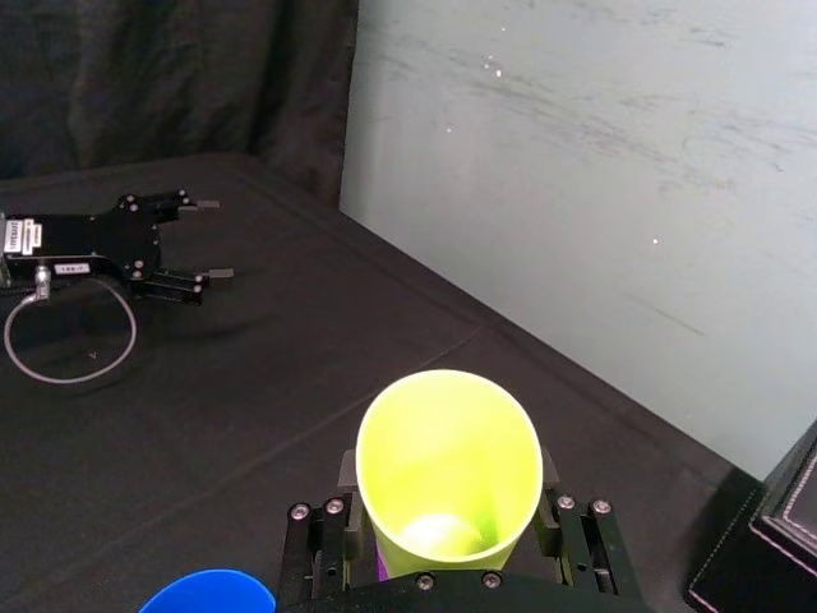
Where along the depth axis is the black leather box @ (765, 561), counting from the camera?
10.7 in

